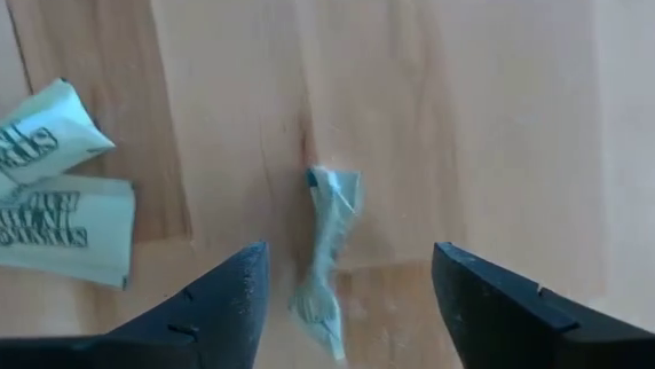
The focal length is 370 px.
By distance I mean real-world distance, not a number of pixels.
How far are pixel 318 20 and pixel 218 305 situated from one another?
0.289 feet

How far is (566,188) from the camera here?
4.70 inches

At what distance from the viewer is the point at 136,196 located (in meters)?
0.117

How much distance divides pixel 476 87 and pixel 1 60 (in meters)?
0.148

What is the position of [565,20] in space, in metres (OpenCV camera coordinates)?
(0.073, -0.050, 0.116)

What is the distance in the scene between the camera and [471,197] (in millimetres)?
119

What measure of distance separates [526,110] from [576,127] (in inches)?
0.67

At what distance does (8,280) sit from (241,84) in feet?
0.330

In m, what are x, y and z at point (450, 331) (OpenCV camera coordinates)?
(0.032, 0.038, 0.095)

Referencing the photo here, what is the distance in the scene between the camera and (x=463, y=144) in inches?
4.64

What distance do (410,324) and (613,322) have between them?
0.067 meters

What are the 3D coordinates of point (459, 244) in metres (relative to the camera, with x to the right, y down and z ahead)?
(0.043, 0.019, 0.120)

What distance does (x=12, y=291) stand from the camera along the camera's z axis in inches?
4.69

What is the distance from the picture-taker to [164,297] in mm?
120

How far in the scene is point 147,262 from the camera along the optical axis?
119mm

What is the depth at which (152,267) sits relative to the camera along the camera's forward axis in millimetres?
119

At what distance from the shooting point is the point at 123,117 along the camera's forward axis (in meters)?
0.116

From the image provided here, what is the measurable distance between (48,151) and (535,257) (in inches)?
6.21
